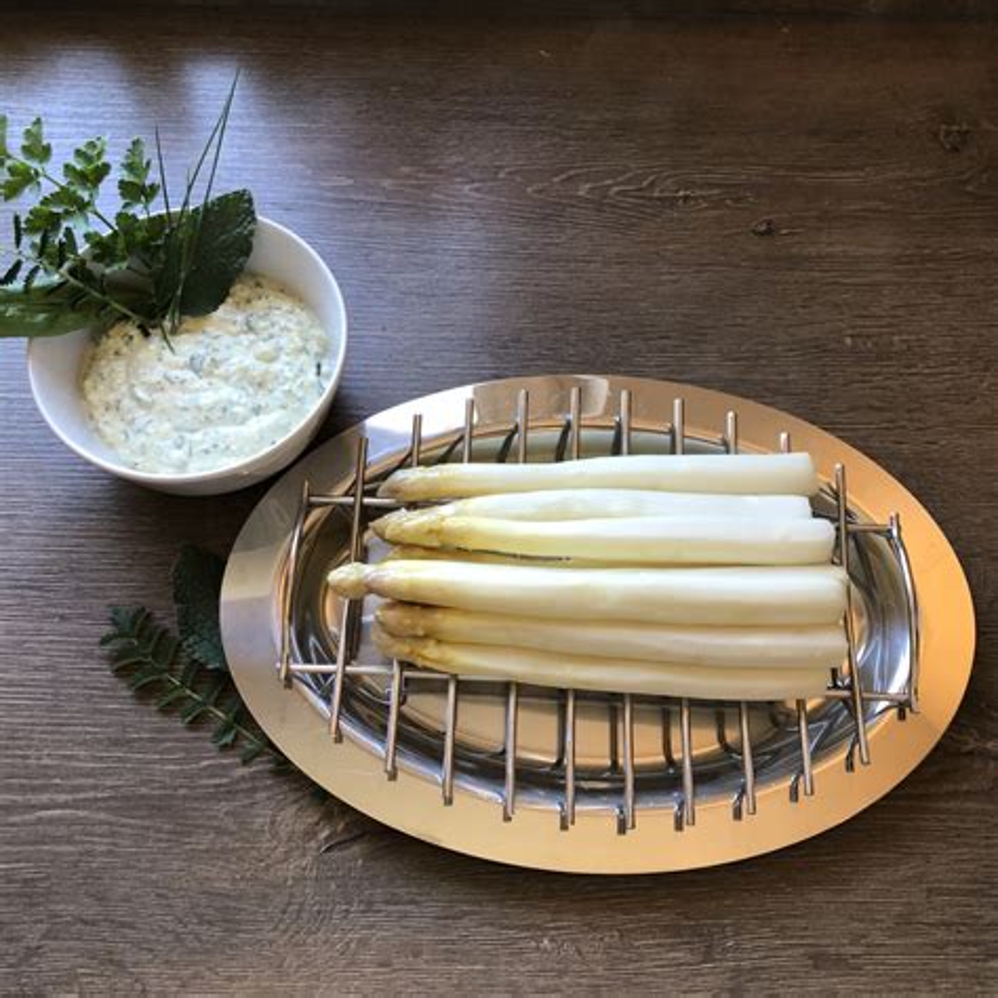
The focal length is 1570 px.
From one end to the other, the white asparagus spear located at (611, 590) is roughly 22 centimetres.
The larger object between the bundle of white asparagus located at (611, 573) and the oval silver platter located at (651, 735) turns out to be the oval silver platter.
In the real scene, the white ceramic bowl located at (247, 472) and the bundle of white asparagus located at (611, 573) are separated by 17 centimetres, point to point.
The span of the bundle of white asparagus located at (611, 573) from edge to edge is 10 centimetres.
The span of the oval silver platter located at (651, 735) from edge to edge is 22 centimetres.
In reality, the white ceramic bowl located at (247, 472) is 14 centimetres wide.
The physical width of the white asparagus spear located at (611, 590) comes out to 2 centimetres.
